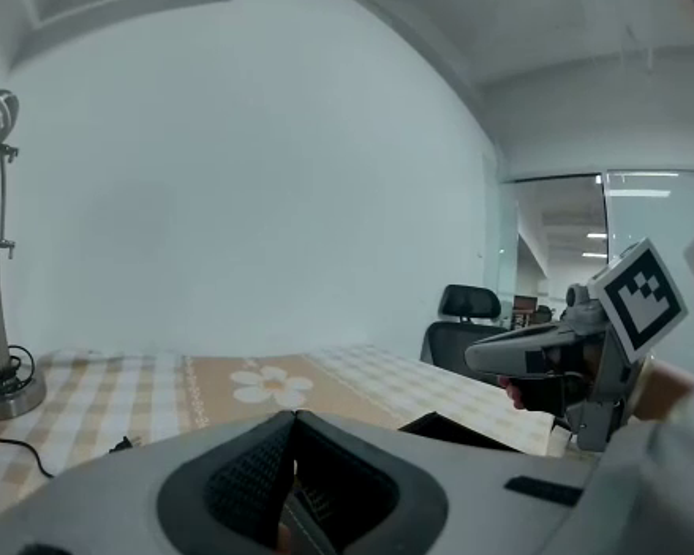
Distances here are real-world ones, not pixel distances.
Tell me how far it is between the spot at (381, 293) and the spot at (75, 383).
93.4 centimetres.
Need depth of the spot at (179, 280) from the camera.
45.3 centimetres.
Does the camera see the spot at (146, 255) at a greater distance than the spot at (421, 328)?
Nope.
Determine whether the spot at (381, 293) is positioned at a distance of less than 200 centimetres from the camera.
Yep.
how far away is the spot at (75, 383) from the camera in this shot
22.0 centimetres.
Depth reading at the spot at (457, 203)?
139.5 centimetres.
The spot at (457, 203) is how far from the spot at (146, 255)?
152.5 centimetres.
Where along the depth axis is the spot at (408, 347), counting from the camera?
109.4 centimetres.
